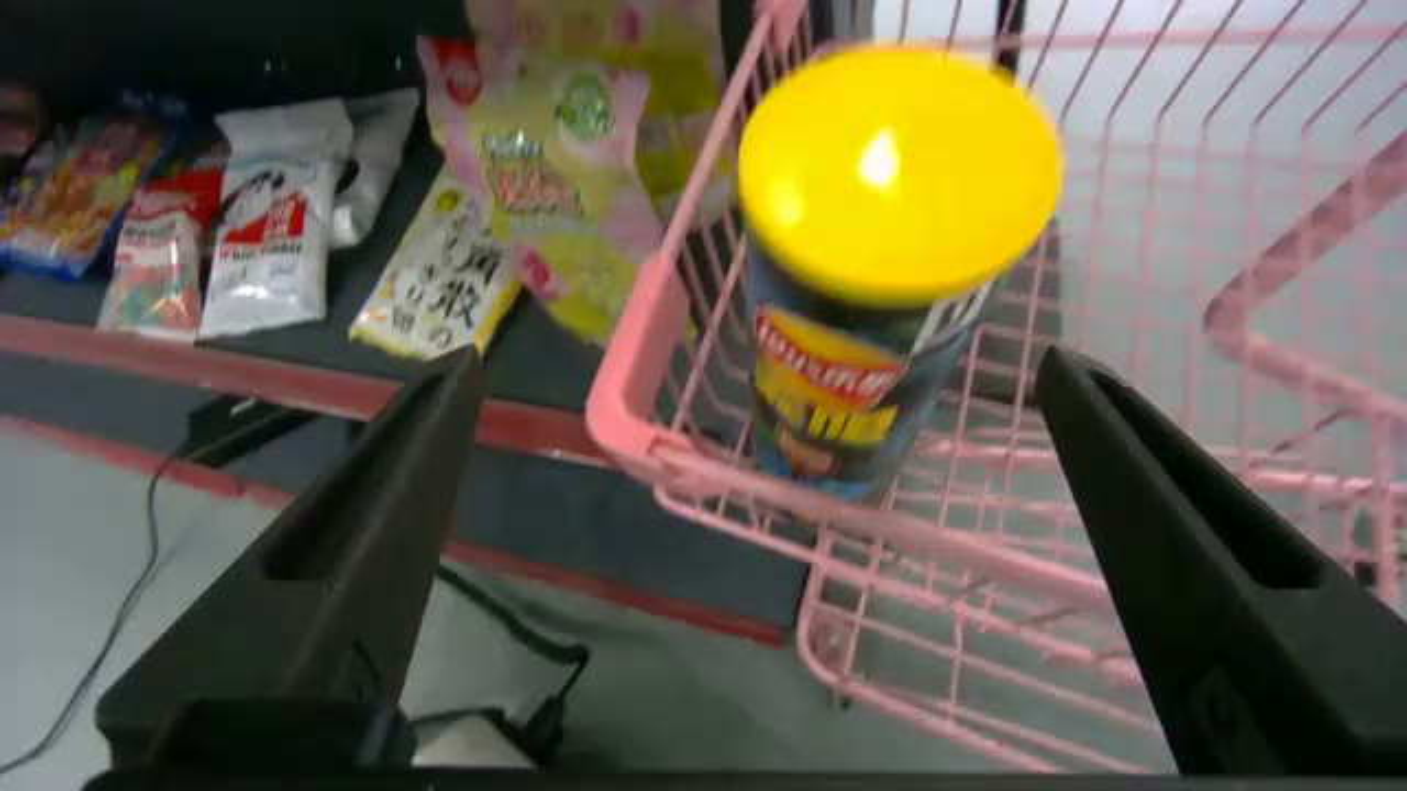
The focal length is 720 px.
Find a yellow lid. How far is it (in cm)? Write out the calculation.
Position in the image: (902, 161)
Endpoints: (739, 176), (1060, 176)
Span in the image = 1060 - 739 = 321 px
True span ≈ 6.7 cm
Depth = focal length · true span / span in the image = 720 · 6.7 / 321 = 15.0 cm
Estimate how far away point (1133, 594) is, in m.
0.095
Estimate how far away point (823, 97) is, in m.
0.166
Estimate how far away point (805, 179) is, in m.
0.158
